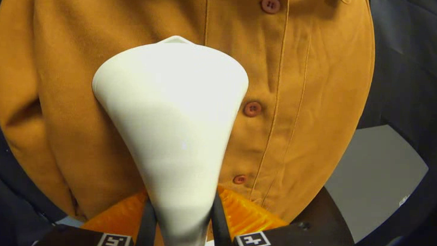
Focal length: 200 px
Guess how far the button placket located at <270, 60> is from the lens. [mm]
134

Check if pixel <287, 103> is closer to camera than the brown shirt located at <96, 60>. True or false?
false

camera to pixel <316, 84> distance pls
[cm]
16.1

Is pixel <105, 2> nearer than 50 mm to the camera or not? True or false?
false

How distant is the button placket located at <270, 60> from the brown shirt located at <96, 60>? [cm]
12.1

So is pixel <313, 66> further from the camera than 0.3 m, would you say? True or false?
false

